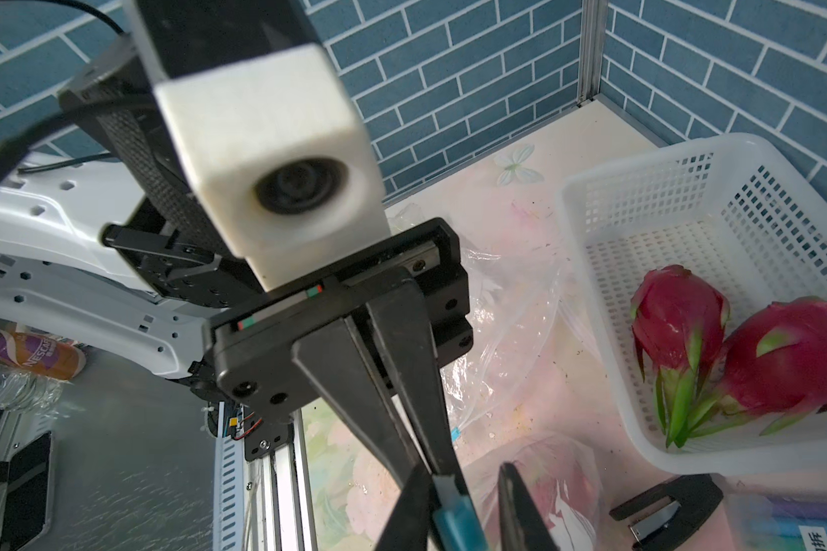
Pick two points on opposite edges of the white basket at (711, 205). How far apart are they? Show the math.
True size ≈ 35.6 cm
Opposite edges: (708, 138), (798, 467)
Apparent size = √((798 - 708)² + (467 - 138)²) = 341 px
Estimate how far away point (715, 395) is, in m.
0.353
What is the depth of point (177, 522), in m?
0.465
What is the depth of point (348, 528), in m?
0.414
